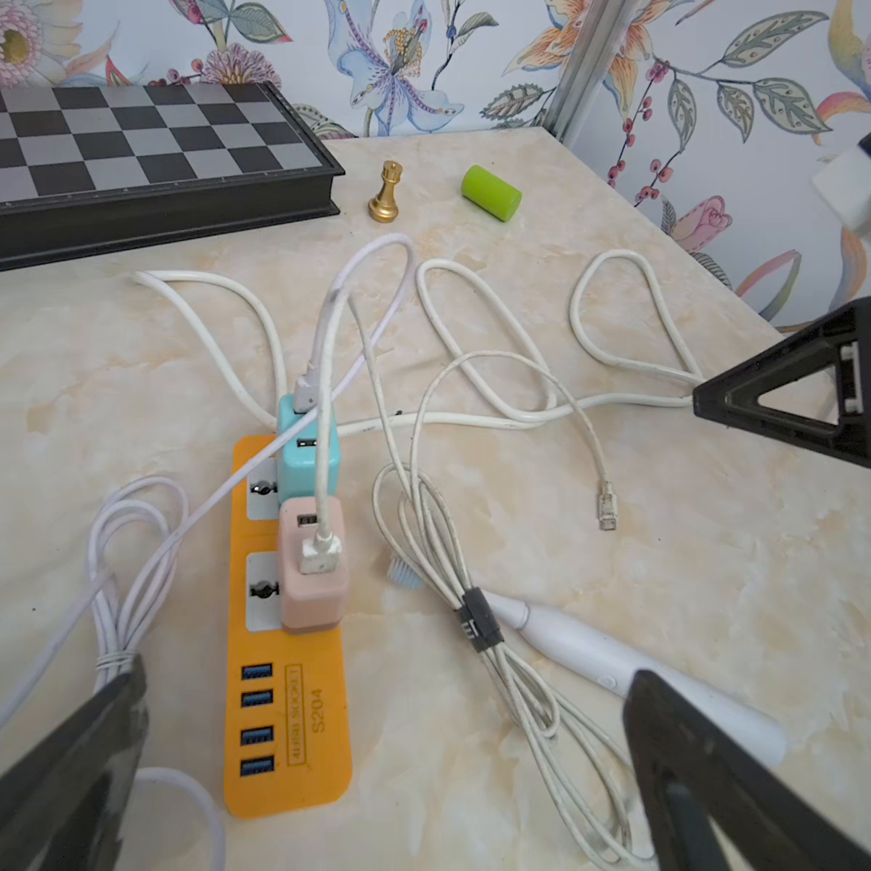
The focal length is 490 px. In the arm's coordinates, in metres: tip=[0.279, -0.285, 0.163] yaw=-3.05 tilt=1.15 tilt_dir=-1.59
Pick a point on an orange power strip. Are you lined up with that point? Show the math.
Orange power strip: pixel (287, 724)
Spot straight below the gripper: (319, 767)
Error right in the image ≈ -0.014 m
Error up in the image ≈ 0.013 m
Image right, in the arm's axes = (cos(yaw), sin(yaw)) = (cos(-3.05), sin(-3.05)) = (-0.996, -0.091)
Image up, in the arm's axes = (-sin(yaw), cos(yaw)) = (0.091, -0.996)
Move = error right × image right + error up × image up = -0.014 × (-0.996, -0.091) + 0.013 × (0.091, -0.996) = (0.015, -0.012) m
Goal = tip + move = (0.279, -0.285) + (0.015, -0.012) = (0.294, -0.297) m
Length of the move = √(0.015² + (-0.012)²) = 0.019 m
Lined up (within 0.02 m)? 0.019 < 0.02, so yes
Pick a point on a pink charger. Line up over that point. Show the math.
Pink charger: pixel (312, 581)
Spot straight below the gripper: (319, 767)
Error right in the image ≈ -0.011 m
Error up in the image ≈ 0.052 m
Image right, in the arm's axes = (cos(yaw), sin(yaw)) = (cos(-3.05), sin(-3.05)) = (-0.996, -0.091)
Image up, in the arm's axes = (-sin(yaw), cos(yaw)) = (0.091, -0.996)
Move = error right × image right + error up × image up = -0.011 × (-0.996, -0.091) + 0.052 × (0.091, -0.996) = (0.016, -0.051) m
Goal = tip + move = (0.279, -0.285) + (0.016, -0.051) = (0.295, -0.336) m
Length of the move = √(0.016² + (-0.051)²) = 0.053 m
Lined up to begin with (within 0.02 m)? 0.053 ≥ 0.02, so no
